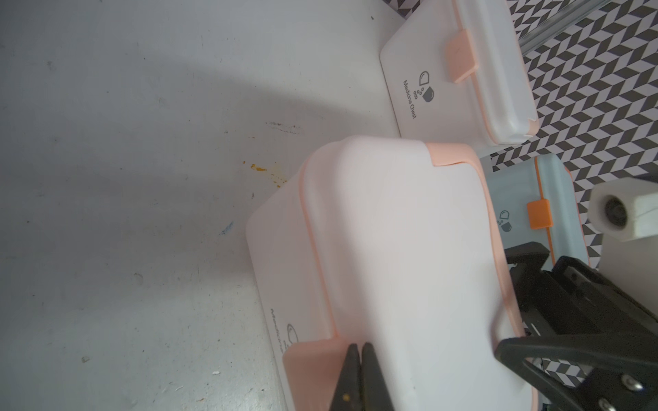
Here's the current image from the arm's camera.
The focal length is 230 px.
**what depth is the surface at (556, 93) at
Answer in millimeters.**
Roughly 580 mm

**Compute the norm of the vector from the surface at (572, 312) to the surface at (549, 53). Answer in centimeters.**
Roughly 70.4 cm

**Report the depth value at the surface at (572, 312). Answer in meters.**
Roughly 0.180 m

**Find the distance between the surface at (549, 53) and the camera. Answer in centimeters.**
Roughly 58.5 cm

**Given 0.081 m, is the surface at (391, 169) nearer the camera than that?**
No

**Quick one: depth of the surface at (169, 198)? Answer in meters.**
Roughly 0.185 m

